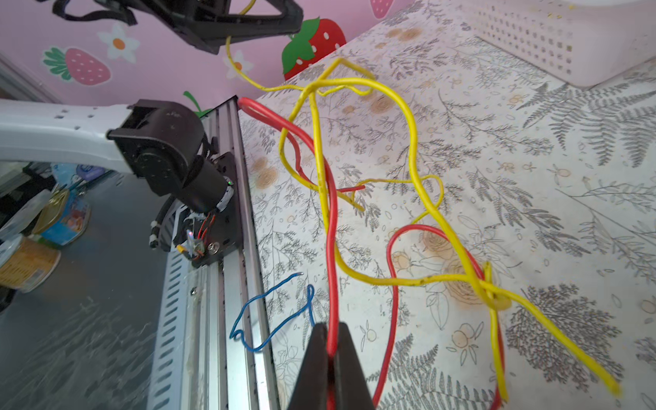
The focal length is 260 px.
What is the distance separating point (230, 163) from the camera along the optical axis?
1.444ft

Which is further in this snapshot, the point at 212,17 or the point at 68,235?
the point at 68,235

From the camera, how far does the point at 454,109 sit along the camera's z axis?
0.32 meters

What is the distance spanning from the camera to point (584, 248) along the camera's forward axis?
19.4 centimetres

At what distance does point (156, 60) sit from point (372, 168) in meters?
0.50

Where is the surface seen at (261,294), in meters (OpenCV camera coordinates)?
(-0.073, 0.091, 0.295)

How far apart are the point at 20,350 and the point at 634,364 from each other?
0.67 m

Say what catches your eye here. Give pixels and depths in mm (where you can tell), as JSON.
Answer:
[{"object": "yellow knot", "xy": [492, 290], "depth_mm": 194}, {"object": "red cable", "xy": [331, 221]}]

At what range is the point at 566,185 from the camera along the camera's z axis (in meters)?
0.22

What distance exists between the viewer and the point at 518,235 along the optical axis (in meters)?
0.22

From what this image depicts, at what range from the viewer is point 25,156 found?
0.29 m

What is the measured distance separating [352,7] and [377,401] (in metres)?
0.66

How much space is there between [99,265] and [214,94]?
38.3 centimetres

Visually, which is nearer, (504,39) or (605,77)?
(605,77)

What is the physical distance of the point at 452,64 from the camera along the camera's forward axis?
1.216 feet

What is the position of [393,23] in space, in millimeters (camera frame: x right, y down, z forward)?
(134, -345, 510)

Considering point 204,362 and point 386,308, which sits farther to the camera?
point 204,362

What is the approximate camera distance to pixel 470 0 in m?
0.33
